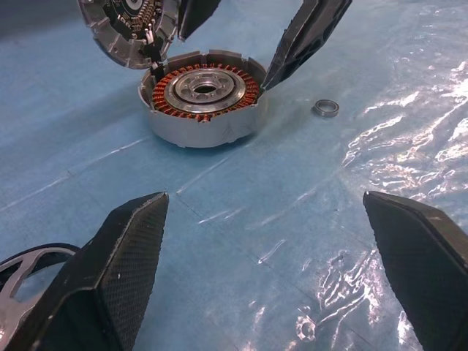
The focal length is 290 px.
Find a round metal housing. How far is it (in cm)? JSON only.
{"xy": [212, 93], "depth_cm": 20.3}
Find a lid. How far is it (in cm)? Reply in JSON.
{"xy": [317, 17], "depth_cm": 15.0}
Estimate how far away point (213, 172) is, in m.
0.18
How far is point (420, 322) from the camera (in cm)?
7.2
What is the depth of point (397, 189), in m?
0.17
